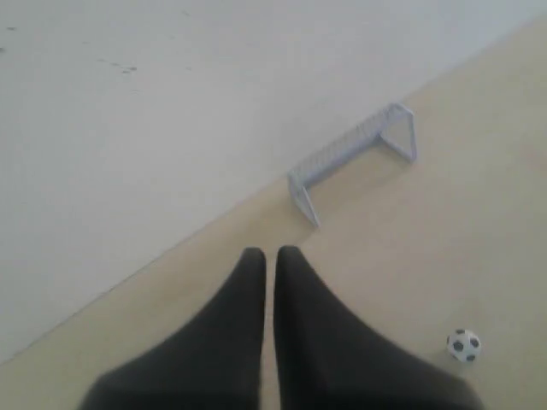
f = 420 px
**Question:** Could you estimate how much farther the goal near column 355, row 166 is from the camera than the ball near column 463, row 344? Round it. Tell me briefly.
**Answer:** 11 inches.

**Question:** Along the viewing direction, how far away is the surface at column 243, row 69? Round it. Answer in a sentence.
**Answer:** I'd estimate 24 inches.

**Question:** Determine whether the surface at column 185, row 177 or the surface at column 155, row 75 is closer to the camera. Tell me briefly.
**Answer:** The surface at column 155, row 75.

